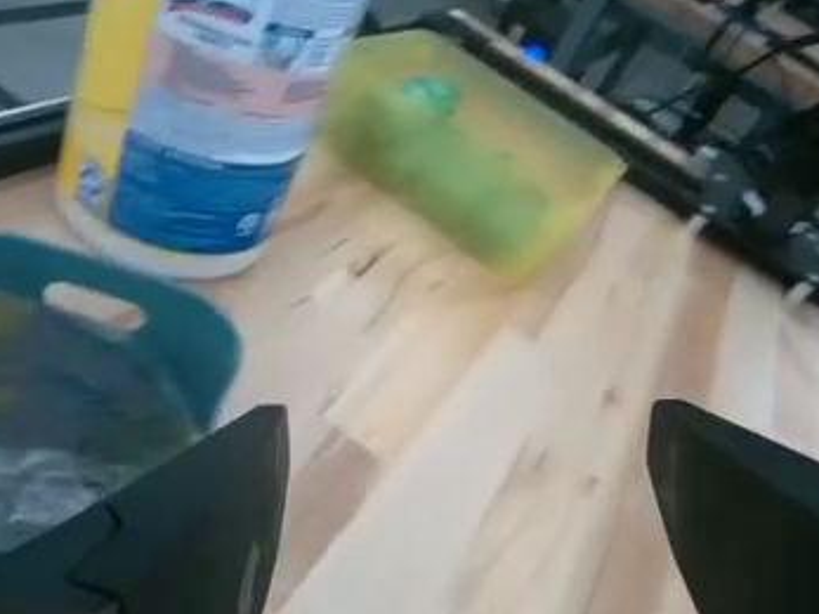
Q: If the robot turns its camera a little to the left, does the teal container at x=185, y=336 move toward the middle of the view?
a: no
b: yes
A: b
Q: Hooking the teal container at x=185, y=336 and towing it rightward across the picture would take it which way, toward the centre or away from the centre?
a: toward the centre
b: away from the centre
A: a
